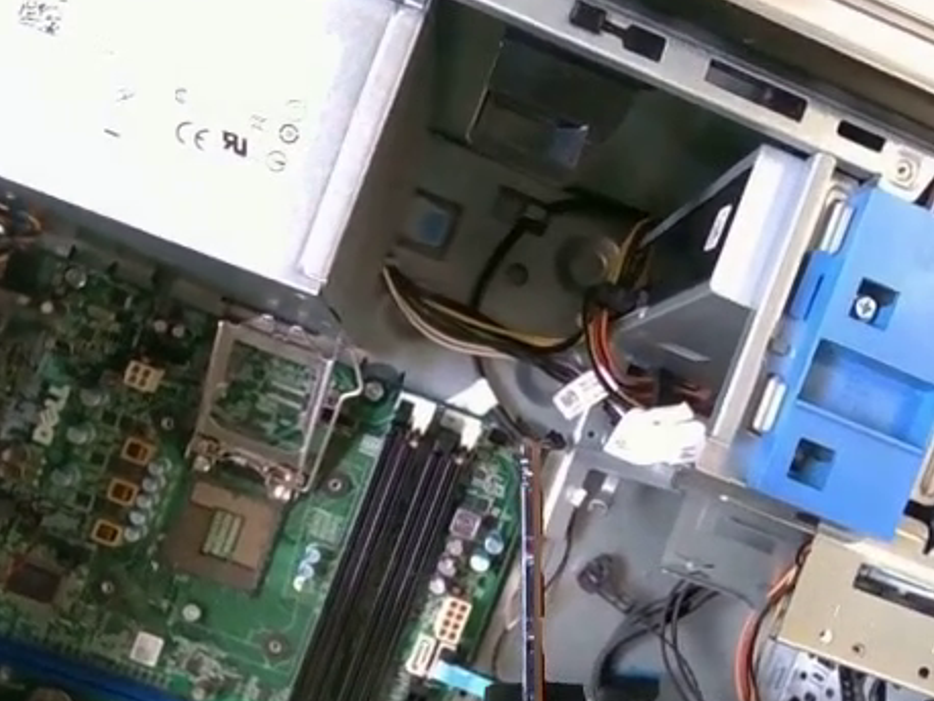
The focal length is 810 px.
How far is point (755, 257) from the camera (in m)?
0.21
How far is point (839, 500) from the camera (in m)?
0.20
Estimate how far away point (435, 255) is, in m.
0.35
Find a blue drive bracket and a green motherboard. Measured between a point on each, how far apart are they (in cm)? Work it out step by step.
Blue drive bracket: pixel (884, 310), depth ≈ 20.6 cm
Green motherboard: pixel (117, 561), depth ≈ 34.3 cm
Offset across the image ≈ 26.9 cm
Depth offset = 34.3 − 20.6 = 13.7 cm
Distance = √(offset across the image² + depth offset²) = √(26.9² + 13.7²) = 30.2 cm
